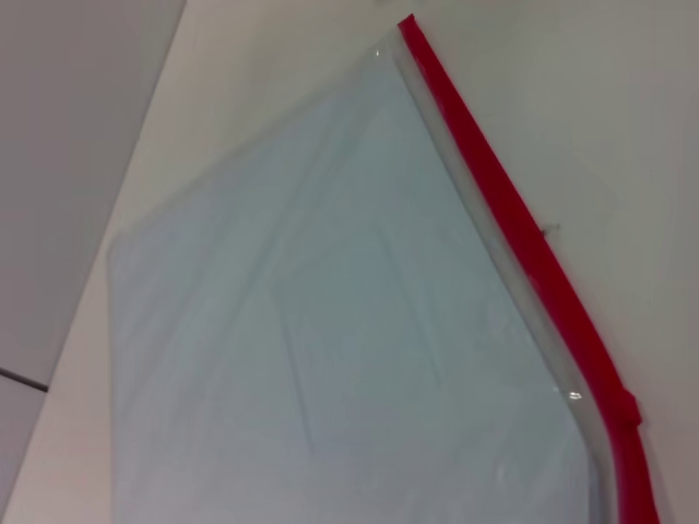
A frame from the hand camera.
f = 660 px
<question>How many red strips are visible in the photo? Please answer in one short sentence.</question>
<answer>There is one red strip.</answer>
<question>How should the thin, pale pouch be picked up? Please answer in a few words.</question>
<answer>Gently, by its firmer edge</answer>
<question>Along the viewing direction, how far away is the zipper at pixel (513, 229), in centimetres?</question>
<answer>23.5 cm</answer>
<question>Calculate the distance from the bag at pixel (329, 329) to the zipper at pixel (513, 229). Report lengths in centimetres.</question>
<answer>8.1 cm</answer>
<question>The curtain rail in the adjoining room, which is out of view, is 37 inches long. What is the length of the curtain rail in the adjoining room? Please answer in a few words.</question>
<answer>37 inches</answer>
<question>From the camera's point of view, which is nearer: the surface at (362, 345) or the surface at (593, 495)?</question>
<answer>the surface at (593, 495)</answer>
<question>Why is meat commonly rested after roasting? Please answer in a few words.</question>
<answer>To help it retain its juices</answer>
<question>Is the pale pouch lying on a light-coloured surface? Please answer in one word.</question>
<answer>Yes</answer>
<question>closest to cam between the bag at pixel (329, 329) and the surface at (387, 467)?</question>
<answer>the surface at (387, 467)</answer>
